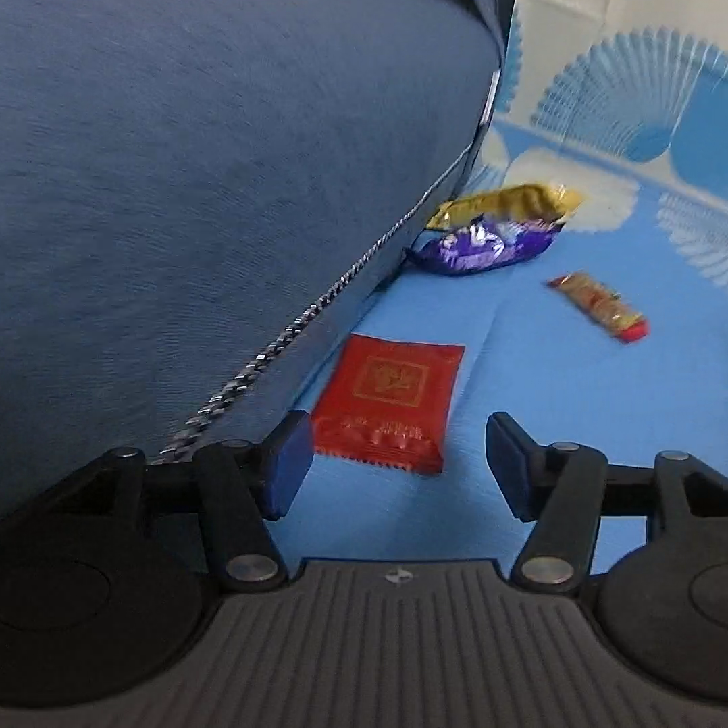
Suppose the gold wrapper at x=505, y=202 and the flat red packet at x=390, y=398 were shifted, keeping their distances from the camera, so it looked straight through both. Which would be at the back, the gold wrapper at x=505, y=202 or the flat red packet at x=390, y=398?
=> the gold wrapper
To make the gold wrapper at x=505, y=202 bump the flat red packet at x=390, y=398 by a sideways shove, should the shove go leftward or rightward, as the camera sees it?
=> leftward
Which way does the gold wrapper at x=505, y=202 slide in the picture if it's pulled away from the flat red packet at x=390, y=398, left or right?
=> right
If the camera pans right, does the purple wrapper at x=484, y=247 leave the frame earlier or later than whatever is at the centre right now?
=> later
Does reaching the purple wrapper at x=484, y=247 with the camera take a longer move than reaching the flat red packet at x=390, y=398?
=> yes
